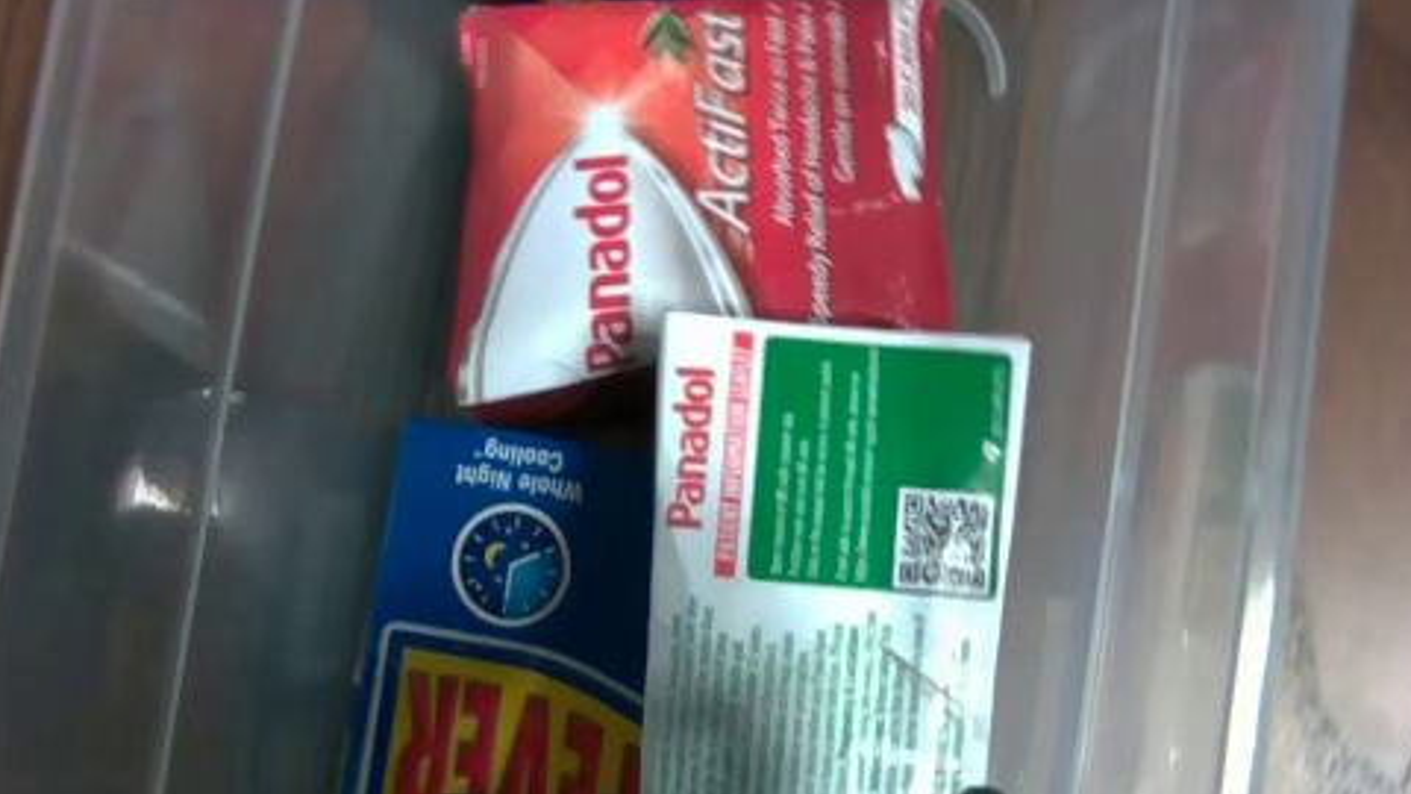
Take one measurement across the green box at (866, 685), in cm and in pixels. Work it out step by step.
True size ≈ 4.5 cm
Edge pixels: (648, 670), (991, 695)
Size in pixels = √((991 - 648)² + (695 - 670)²) = 344 px
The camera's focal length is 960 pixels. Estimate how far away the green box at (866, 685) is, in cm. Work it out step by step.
Depth = focal length × true size / size in pixels = 960 × 4.5 / 344 = 12.6 cm
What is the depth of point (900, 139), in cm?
15.2
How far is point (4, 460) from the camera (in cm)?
20.6
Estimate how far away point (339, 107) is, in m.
0.205
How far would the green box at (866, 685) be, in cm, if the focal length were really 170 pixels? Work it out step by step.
Depth = focal length × true size / size in pixels = 170 × 4.5 / 344 = 2.2 cm
